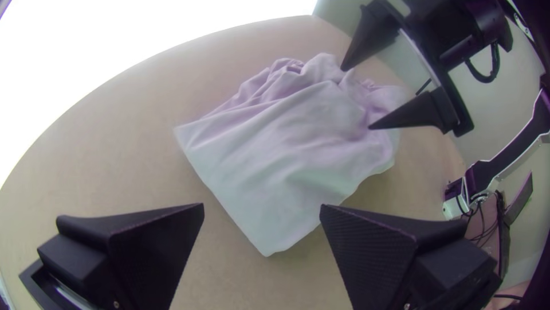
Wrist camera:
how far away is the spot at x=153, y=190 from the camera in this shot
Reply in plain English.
In this image, the depth of the spot at x=153, y=190 is roughly 215 mm.
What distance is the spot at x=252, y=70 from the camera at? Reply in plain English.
Seen from the camera, the spot at x=252, y=70 lies at a depth of 336 mm.
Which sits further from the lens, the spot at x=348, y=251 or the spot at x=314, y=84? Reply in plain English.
Between the spot at x=314, y=84 and the spot at x=348, y=251, the one lying at greater depth is the spot at x=314, y=84.
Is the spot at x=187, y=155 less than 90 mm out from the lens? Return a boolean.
False
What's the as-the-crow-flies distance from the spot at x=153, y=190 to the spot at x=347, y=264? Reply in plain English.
The 3D distance between the spot at x=153, y=190 and the spot at x=347, y=264 comes to 222 mm.
